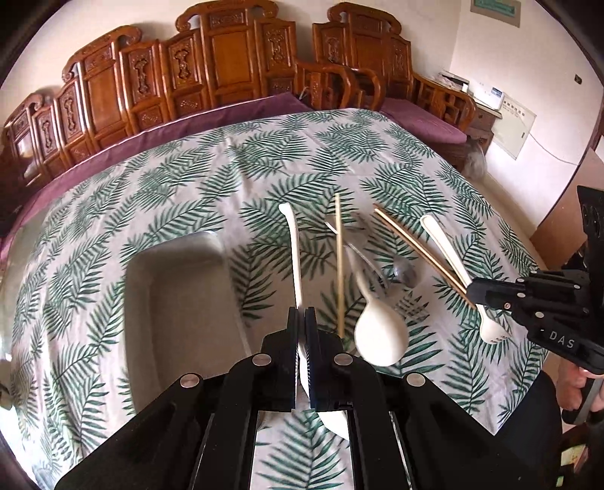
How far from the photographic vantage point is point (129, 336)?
0.564ft

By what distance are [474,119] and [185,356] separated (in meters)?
1.513

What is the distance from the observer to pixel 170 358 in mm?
204

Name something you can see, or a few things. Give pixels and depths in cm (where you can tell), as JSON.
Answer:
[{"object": "white spoon", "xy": [295, 249]}, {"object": "grey tray", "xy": [177, 302], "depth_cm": 24.4}, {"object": "leaf-print cloth", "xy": [227, 170], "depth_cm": 40.4}, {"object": "metal spoon", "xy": [404, 273], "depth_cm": 27.2}, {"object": "fork", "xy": [449, 253]}]

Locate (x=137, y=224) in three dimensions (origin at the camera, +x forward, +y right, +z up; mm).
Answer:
(321, -278, 54)

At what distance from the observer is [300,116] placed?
0.563 m

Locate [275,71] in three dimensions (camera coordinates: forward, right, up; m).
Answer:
(0.925, -0.136, 0.966)

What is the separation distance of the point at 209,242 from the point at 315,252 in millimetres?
132

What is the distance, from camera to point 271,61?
2.886 feet

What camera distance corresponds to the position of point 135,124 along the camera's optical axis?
0.827 meters

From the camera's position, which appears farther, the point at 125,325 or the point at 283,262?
the point at 283,262

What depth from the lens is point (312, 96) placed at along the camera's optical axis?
0.889m

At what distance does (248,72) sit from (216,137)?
756 millimetres

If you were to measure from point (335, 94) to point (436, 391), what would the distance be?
0.964 m

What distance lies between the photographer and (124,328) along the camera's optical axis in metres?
0.169

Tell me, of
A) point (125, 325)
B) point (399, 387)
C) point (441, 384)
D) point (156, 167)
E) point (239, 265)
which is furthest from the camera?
point (156, 167)

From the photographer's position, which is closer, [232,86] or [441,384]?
[441,384]

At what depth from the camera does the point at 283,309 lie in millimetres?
250
